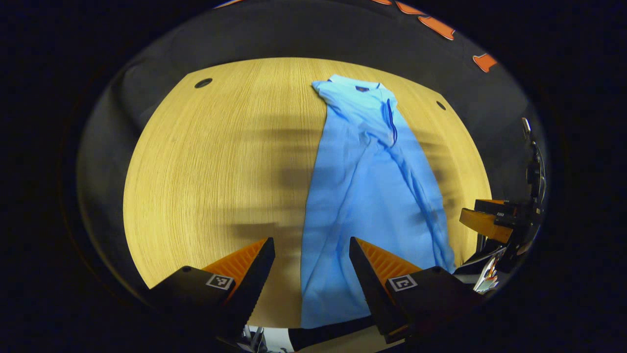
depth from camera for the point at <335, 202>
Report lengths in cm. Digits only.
21.6
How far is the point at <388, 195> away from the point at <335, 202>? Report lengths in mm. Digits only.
91
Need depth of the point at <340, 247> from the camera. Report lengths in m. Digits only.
0.192
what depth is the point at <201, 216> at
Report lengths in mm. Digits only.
182
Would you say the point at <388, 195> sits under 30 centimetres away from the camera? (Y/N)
Y
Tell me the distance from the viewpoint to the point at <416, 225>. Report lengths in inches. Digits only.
8.5
